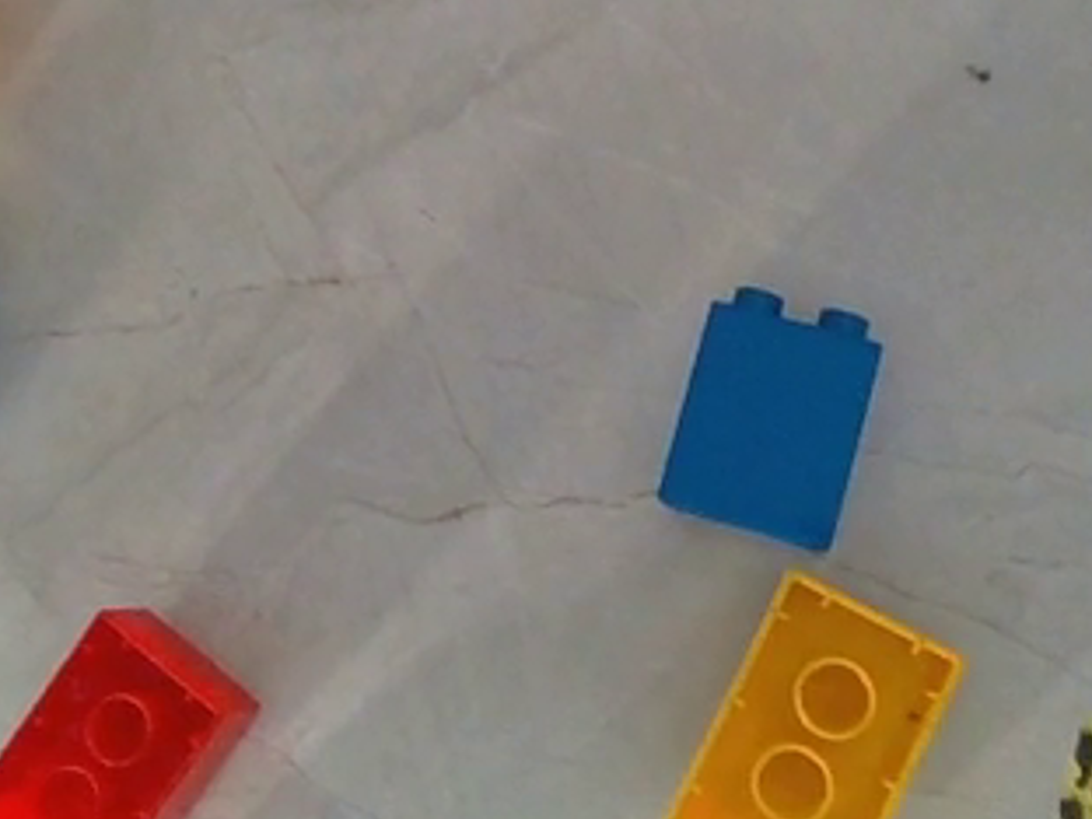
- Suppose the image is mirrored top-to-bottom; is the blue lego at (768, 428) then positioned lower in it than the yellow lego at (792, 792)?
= yes
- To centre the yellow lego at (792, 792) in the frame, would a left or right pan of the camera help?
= right
